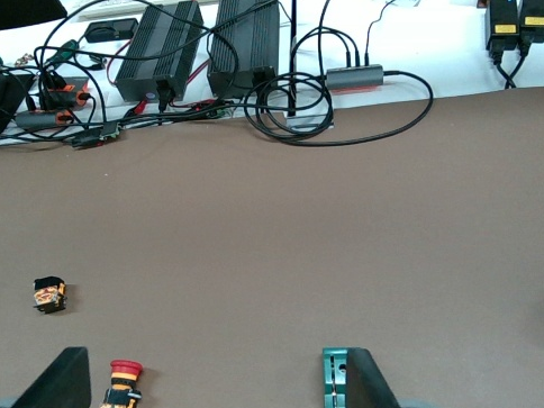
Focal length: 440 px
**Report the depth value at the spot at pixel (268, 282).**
57.2cm

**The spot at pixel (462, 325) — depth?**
50.4cm

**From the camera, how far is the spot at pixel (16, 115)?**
83.2cm

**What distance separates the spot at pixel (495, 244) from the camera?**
55.5cm

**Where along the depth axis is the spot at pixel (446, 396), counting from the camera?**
46.4cm

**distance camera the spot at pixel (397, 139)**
67.6cm

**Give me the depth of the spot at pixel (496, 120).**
66.8cm

